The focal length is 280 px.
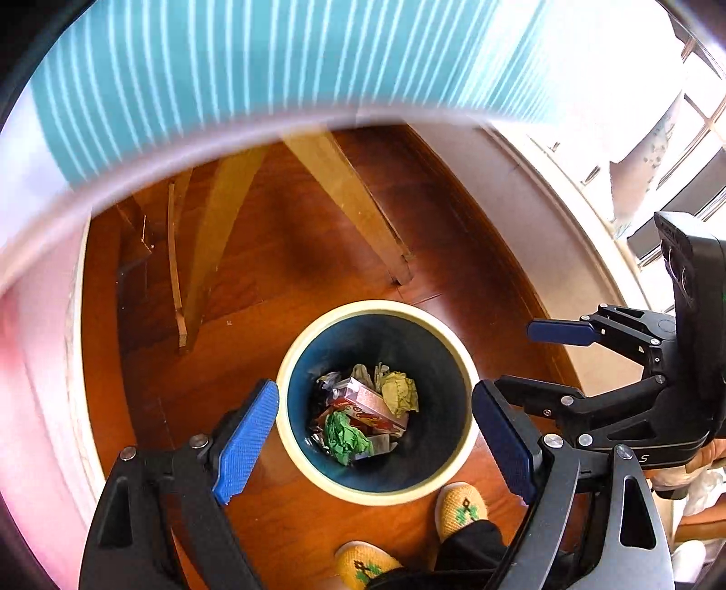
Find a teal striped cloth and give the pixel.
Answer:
[227,68]

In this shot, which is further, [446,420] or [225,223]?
[446,420]

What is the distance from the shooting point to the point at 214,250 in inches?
11.65

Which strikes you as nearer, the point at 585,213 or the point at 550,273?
the point at 585,213

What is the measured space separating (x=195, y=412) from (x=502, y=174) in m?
0.88

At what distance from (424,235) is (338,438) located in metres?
0.56

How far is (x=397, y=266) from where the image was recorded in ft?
1.88

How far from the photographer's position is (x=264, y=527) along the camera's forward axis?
15.83 inches

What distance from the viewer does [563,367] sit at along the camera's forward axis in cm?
64.5

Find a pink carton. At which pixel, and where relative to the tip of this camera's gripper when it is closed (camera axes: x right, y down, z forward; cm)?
(370, 404), offset (-0.6, 11.0, 28.5)

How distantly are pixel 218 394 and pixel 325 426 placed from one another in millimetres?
253

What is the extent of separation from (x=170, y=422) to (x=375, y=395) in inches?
16.90

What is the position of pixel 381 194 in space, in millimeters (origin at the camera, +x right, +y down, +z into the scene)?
(21, -331, 755)

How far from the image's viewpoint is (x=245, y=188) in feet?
0.80

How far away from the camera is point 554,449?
0.209 ft

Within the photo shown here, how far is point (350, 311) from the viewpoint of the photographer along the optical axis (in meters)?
0.35

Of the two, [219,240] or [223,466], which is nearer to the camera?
[223,466]

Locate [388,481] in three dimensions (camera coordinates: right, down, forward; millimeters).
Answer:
(17, 216, 308)

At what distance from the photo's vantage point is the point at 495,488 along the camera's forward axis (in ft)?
1.71
